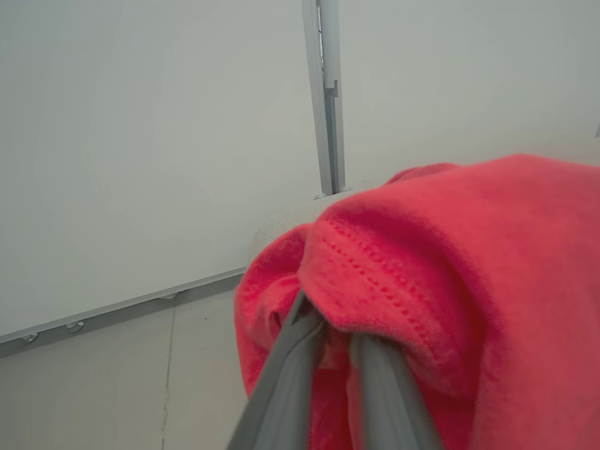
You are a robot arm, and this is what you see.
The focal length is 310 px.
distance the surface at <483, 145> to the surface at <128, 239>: 39.9 inches.
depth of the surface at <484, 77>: 31.8 inches.
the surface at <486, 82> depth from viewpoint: 32.2 inches.
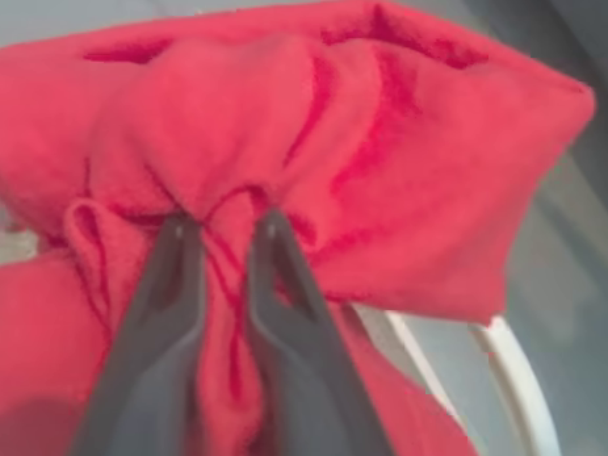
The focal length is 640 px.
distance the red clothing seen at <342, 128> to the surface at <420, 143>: 0.6 inches.
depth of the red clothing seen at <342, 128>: 4.2 inches.
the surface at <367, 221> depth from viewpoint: 4.2 inches.
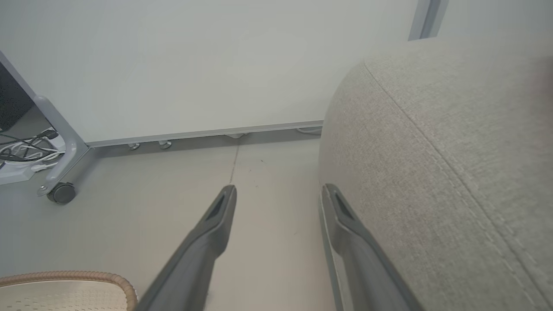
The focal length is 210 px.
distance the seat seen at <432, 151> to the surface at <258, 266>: 14.9 inches.
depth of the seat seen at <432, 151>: 5.3 inches.
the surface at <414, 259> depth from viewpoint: 4.9 inches.
